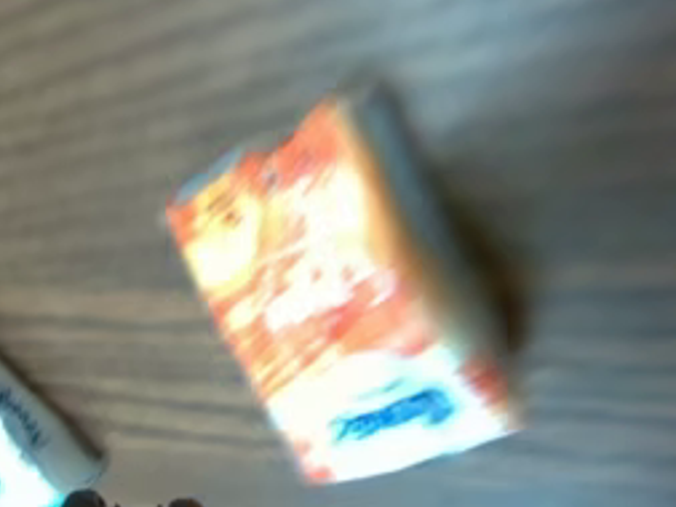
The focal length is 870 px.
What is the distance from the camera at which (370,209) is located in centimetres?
17.1

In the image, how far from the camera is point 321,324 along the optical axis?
0.590 feet

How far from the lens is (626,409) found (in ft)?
0.66

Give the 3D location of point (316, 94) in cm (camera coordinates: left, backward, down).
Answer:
(0.5, -19.6, -3.6)

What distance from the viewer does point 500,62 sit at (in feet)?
0.61

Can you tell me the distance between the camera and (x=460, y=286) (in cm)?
19.0

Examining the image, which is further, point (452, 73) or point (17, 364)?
point (17, 364)

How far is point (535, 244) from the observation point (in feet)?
0.64

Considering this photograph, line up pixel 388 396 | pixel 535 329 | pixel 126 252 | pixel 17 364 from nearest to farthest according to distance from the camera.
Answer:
pixel 388 396, pixel 535 329, pixel 126 252, pixel 17 364

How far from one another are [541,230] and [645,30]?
1.73 inches

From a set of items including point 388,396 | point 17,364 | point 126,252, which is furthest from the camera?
point 17,364

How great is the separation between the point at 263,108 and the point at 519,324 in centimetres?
7.4

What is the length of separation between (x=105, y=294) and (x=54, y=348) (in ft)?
0.09

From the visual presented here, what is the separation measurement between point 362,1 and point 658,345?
0.09m

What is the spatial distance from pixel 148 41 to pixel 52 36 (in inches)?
1.07

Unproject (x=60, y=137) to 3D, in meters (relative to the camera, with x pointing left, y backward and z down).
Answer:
(0.072, -0.217, -0.030)

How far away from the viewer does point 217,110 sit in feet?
0.67

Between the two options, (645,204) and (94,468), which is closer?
(645,204)

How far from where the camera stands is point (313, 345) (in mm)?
182

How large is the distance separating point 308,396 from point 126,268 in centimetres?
6.7

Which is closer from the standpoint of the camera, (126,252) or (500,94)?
(500,94)

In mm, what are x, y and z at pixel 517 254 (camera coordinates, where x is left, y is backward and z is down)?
(-37, -197, 0)

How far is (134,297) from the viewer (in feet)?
0.74
